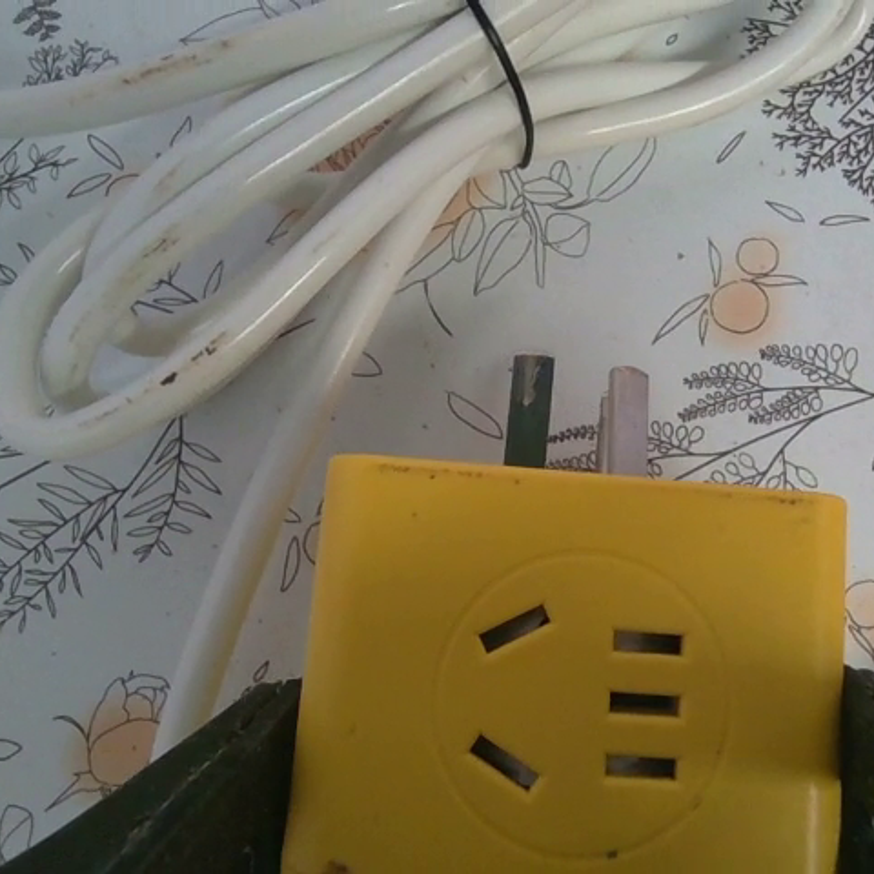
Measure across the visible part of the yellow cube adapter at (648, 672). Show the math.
Real size ≈ 5.7 cm
Endpoints: (307, 664), (842, 677)
Size in pixels = √((842 − 307)² + (677 − 664)²) = 535 px
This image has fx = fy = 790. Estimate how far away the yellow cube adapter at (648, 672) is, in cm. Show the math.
Distance from the camera = focal length × real size / size in pixels = 790 × 5.7 / 535 = 8.4 cm
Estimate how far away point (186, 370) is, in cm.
11.2
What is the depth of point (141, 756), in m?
0.14
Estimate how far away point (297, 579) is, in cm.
14.1
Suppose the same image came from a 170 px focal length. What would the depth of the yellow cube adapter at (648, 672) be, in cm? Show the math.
Distance from the camera = focal length × real size / size in pixels = 170 × 5.7 / 535 = 1.8 cm
